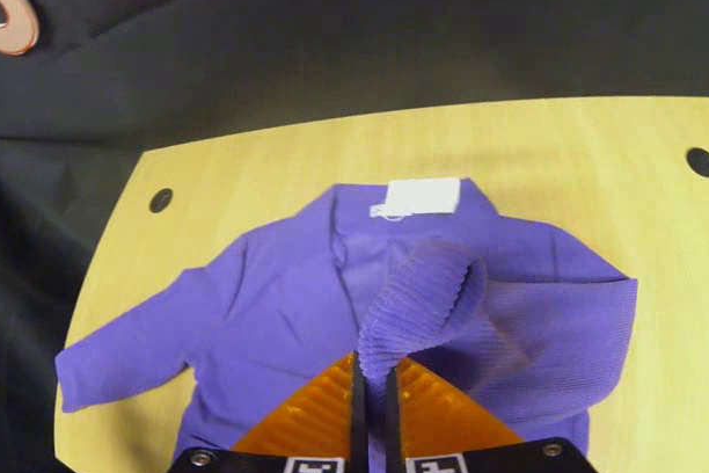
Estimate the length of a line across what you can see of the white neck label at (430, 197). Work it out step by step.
Physical size ≈ 9.2 cm
Edges: (384, 200), (460, 196)
Apparent size = √((460 − 384)² + (200 − 196)²) = 76 px
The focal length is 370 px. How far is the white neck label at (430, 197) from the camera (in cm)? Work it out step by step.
Depth = focal length × physical size / apparent size = 370 × 9.2 / 76 = 44.8 cm
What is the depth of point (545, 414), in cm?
22.7
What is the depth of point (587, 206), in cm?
38.3
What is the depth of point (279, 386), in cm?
32.0
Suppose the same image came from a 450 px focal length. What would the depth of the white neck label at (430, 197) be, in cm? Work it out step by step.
Depth = focal length × physical size / apparent size = 450 × 9.2 / 76 = 54.5 cm
